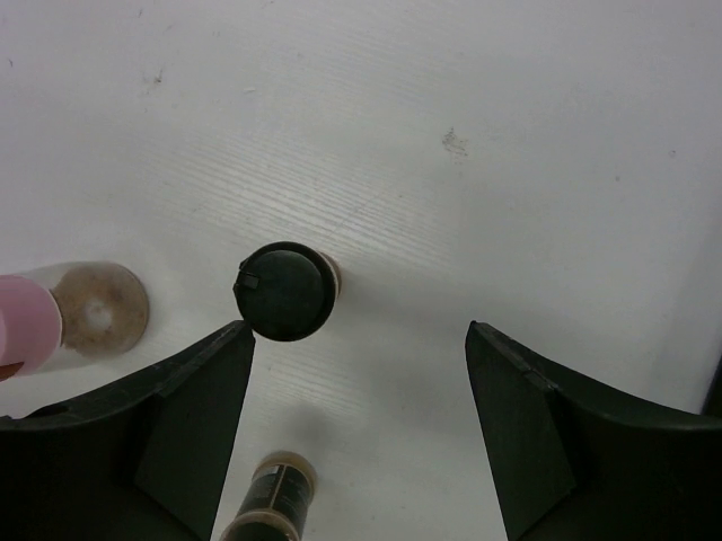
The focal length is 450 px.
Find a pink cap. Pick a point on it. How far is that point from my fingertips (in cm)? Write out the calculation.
Where the fingertips would meet: pixel (357, 331), depth: about 14.9 cm
Pink cap: pixel (23, 327), depth: about 18.6 cm
Forward = object depth - fingertip depth = 18.6 - 14.9 = 3.7 cm
Right of the fingertips: about -14.1 cm
Down from the fingertips: about 0.4 cm
Straight-line distance = sqrt(forward^2 + right^2 + down^2) = sqrt(3.7^2 + (-14.1)^2 + 0.4^2) = 14.6 cm
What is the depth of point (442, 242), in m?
0.28
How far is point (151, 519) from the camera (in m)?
0.08
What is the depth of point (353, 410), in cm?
28.4
